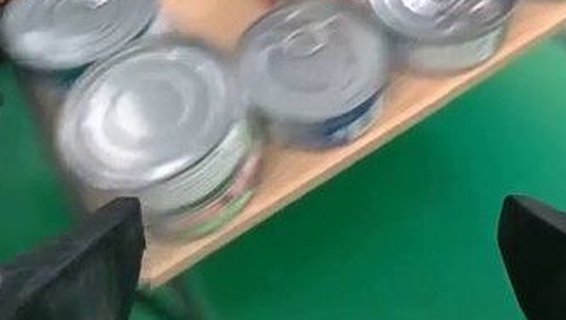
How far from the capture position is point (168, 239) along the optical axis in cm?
27.8

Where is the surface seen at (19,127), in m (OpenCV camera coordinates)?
(-0.261, -0.032, 0.540)

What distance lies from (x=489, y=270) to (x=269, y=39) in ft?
0.771

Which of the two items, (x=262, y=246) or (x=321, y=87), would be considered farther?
(x=262, y=246)

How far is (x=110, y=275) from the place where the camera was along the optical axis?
0.090 m

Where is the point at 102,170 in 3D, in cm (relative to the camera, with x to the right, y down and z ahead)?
(-7.8, 0.4, 23.8)

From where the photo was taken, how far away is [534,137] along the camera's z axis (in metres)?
0.447

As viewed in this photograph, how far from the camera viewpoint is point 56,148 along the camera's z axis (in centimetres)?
29.2

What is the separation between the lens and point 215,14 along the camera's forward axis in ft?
1.189

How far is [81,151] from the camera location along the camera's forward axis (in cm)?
24.4

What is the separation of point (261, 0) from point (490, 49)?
5.86 inches

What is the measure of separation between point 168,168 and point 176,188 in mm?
10

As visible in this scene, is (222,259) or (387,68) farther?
(222,259)

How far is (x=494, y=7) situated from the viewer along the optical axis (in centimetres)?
29.3

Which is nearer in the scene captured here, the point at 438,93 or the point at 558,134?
the point at 438,93

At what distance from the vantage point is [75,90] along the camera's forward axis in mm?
261

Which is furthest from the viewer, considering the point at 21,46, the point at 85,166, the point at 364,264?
the point at 364,264

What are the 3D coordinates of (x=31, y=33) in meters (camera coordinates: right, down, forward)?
(-0.134, -0.068, 0.288)

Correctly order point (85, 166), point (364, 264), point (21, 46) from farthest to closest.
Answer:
1. point (364, 264)
2. point (21, 46)
3. point (85, 166)

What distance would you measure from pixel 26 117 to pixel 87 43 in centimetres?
30.7

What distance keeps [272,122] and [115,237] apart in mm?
200

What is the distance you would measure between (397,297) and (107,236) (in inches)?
13.56

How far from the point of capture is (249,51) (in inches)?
11.83
